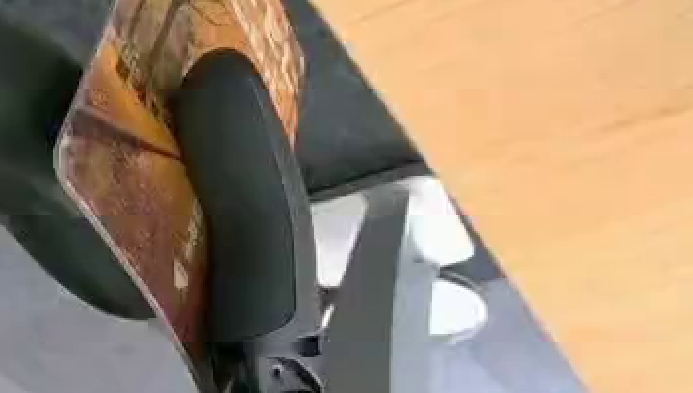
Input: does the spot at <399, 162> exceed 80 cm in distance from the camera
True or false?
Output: True
